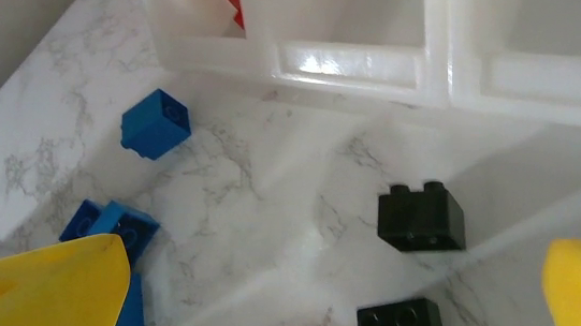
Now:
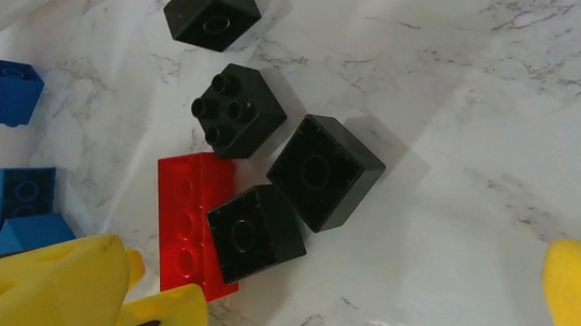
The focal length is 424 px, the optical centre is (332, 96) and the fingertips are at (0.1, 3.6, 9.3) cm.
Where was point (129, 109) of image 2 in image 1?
[267, 230]
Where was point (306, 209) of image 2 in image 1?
out of view
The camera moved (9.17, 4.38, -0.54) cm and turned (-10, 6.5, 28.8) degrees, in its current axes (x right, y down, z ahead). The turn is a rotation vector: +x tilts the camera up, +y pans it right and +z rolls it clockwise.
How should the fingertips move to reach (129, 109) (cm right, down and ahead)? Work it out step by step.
In image 1: (267, 230)
Lens distortion: small
With the camera's turn undone = (267, 230) rotated by (10, -6.5, -28.8) degrees = (276, 182)
Shift in x = 276 - 129 = 147 px
Pixels from centre = 276 - 332 = -56 px
Depth = (focal length * move right - pixels from centre * move ahead) / shift = (424 * 9.17 - (-56) * (-0.54)) / 147 = (3888.08 - 30.24) / 147 = 3857.84 / 147 = 26.2 cm
Right of the camera = (x - centre x) * depth / focal length = (129 - 332) * 26.2 / 424 = -12.5 cm
Down from the camera = (y - centre y) * depth / focal length = (109 - 96) * 26.2 / 424 = 0.8 cm
From the fingertips = (right, down, depth) - fingertips = (-12.5, 0.8, 26.2) - (0.1, 3.6, 9.3) = (-12.6, -2.8, 16.9) cm
If I closed now, would that point be between the fingertips? no
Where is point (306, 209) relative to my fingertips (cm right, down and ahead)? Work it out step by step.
In image 1: out of view, so can't triangulate
Depth ≈ 15.7 cm
Right of the camera = (x - centre x) * depth / focal length = (306 - 332) * 15.7 / 424 = -1.0 cm
Down from the camera = (y - centre y) * depth / focal length = (209 - 96) * 15.7 / 424 = 4.2 cm
From the fingertips = (right, down, depth) - fingertips = (-1.0, 4.2, 15.7) - (0.1, 3.6, 9.3) = (-1.1, 0.6, 6.4) cm
If I closed now, would that point be between the fingertips? no
